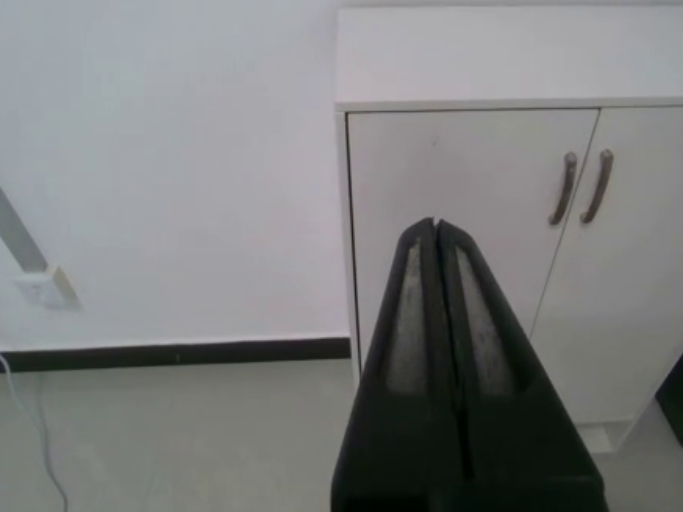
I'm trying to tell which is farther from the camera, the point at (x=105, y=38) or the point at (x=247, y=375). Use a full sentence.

Seen from the camera, of the point at (x=105, y=38) and the point at (x=247, y=375) the further one is the point at (x=247, y=375).

